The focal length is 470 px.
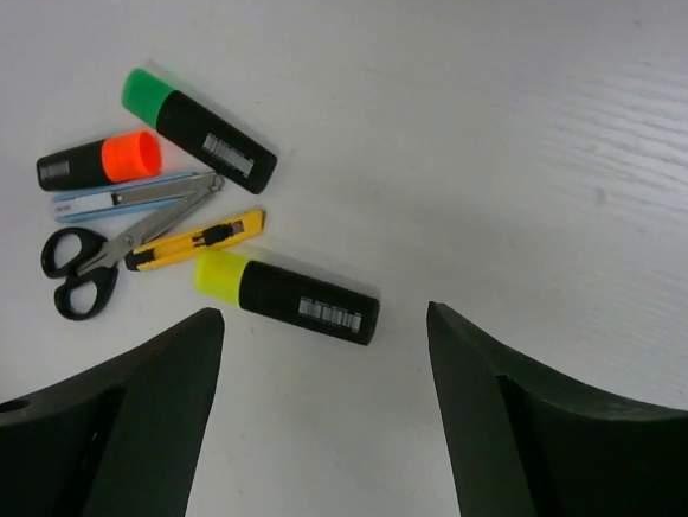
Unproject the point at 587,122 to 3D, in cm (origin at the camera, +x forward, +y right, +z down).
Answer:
(18.6, 9.7, -5.4)

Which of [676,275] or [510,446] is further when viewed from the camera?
[676,275]

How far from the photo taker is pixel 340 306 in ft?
0.747

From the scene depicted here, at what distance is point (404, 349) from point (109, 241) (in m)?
0.202

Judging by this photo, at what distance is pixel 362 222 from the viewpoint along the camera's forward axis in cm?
23.1

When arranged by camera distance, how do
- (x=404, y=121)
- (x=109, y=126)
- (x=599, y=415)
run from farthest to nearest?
(x=109, y=126), (x=404, y=121), (x=599, y=415)

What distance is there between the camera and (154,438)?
0.096 metres

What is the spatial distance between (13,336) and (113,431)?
1.189 feet

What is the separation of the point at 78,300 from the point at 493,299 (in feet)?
0.912

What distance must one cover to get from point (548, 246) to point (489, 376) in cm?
12.6

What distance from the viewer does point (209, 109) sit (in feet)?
0.829

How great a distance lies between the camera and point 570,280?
195mm

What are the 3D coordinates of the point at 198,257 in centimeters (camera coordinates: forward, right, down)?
(25.9, -8.1, 0.0)

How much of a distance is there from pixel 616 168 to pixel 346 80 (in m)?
0.125

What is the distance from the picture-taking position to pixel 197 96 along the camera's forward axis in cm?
26.4

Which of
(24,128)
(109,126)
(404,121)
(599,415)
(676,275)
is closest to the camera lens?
(599,415)

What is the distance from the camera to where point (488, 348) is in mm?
104

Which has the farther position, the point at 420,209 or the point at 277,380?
the point at 277,380

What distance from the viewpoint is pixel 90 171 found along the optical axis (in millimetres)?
285

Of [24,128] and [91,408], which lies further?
[24,128]

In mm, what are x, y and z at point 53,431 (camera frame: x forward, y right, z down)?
(63, -40, 23)

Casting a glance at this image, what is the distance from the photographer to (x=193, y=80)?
264 millimetres

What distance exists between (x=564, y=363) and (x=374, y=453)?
4.15 inches
